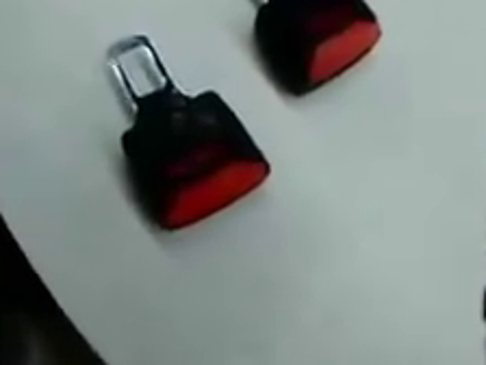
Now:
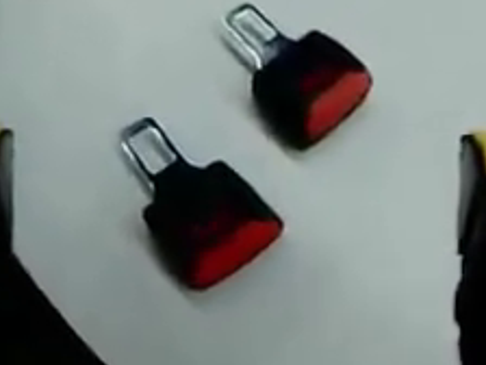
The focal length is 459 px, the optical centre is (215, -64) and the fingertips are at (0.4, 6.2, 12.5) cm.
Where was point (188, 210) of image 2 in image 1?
[171, 141]
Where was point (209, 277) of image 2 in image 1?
[183, 216]
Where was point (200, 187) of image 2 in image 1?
[187, 118]
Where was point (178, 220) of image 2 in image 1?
[159, 151]
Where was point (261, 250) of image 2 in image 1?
[244, 194]
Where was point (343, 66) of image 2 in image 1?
[354, 14]
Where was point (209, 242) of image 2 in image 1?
[189, 179]
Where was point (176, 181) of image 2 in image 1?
[162, 108]
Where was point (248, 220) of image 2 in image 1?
[233, 160]
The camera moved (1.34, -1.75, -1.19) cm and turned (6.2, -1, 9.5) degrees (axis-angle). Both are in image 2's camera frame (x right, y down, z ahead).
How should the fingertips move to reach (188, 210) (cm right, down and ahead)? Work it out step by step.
Match in image 1: (171, 141)
Lens distortion: too large to triangulate
Depth ≈ 17.3 cm
Right of the camera ≈ -1.2 cm
Down from the camera ≈ 11.8 cm
From the fingertips = (right, down, depth) − fingertips = (-1.2, 11.8, 17.3) − (0.4, 6.2, 12.5) = (-1.6, 5.6, 4.8) cm
Would closing now pinch that exact spot? no
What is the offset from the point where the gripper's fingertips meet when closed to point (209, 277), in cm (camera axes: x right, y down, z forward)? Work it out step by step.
Match in image 1: (183, 216)
Lens distortion: too large to triangulate
Depth ≈ 15.7 cm
Right of the camera ≈ -0.3 cm
Down from the camera ≈ 14.6 cm
From the fingertips = (right, down, depth) − fingertips = (-0.3, 14.6, 15.7) − (0.4, 6.2, 12.5) = (-0.7, 8.4, 3.2) cm
Would closing now pinch that exact spot? no
